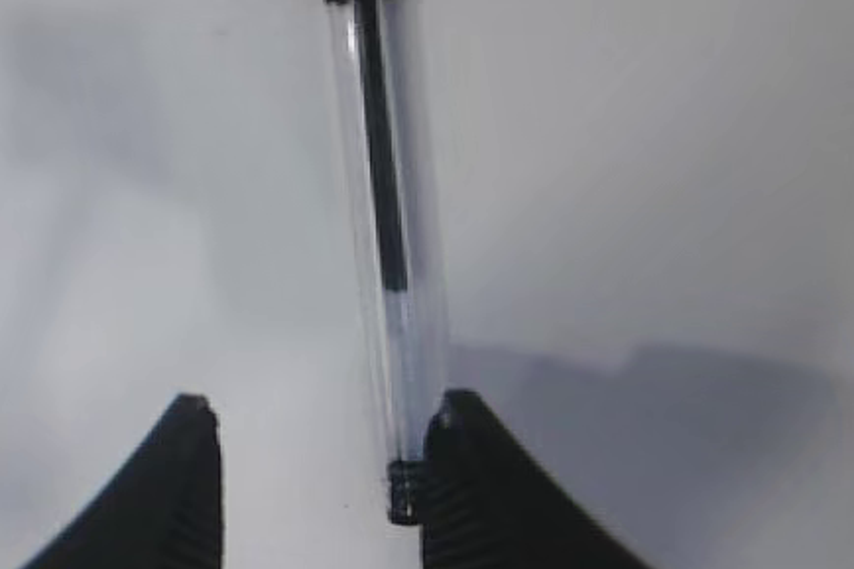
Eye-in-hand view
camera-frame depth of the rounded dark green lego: no rounded dark green lego visible
